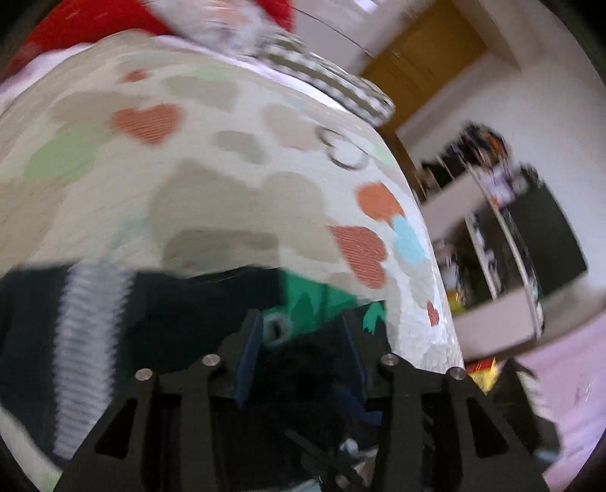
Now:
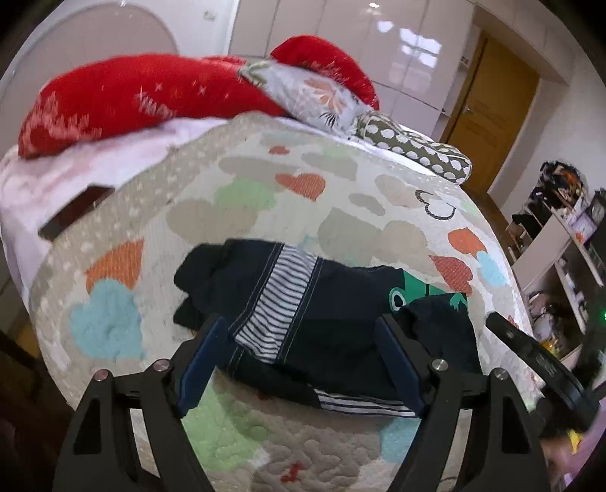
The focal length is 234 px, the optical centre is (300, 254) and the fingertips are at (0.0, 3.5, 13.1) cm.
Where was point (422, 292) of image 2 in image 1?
[316, 305]
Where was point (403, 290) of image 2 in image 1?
[284, 309]
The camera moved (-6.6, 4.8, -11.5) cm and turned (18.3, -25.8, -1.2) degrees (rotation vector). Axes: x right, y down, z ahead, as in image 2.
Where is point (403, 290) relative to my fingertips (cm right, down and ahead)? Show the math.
In image 1: (284, 309)
Lens distortion: small
With the camera's turn undone = (284, 309) rotated by (-18.3, 25.8, 1.2) degrees = (399, 408)
Disparity in y = 408 - 290 = 118 px
Pixels from centre = 408 - 254 = 154 px
Depth = (focal length * move down - pixels from centre * move ahead) / disparity = (234 * 4.8 - 154 * (-11.5)) / 118 = (1123.2 - (-1771)) / 118 = 2894.2 / 118 = 24.5 cm
Right of the camera ~ 11.6 cm
Down from the camera ~ 4.1 cm
From the fingertips = (right, down, depth) - fingertips = (11.6, 4.1, 24.5) - (0.0, 3.5, 13.1) = (11.6, 0.6, 11.4) cm
Between the fingers? no
